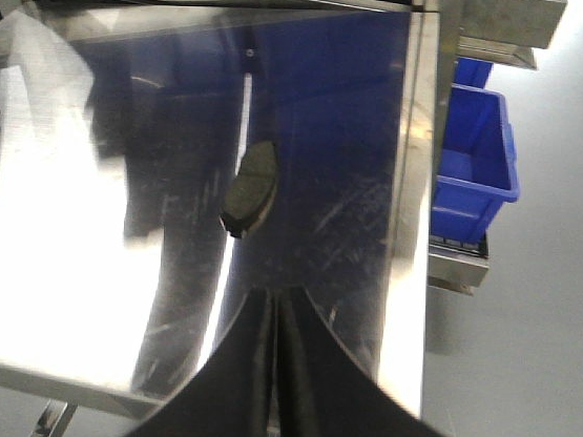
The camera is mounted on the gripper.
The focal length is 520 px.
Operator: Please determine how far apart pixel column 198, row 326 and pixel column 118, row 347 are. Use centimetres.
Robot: 5.4 centimetres
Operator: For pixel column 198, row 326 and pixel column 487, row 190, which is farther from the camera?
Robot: pixel column 487, row 190
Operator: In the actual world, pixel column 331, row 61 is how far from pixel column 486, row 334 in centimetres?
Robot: 85.5 centimetres
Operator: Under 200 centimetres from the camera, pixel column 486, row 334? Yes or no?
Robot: yes
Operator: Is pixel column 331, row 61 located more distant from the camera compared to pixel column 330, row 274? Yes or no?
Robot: yes
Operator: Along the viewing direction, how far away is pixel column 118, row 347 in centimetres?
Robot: 35.0 centimetres
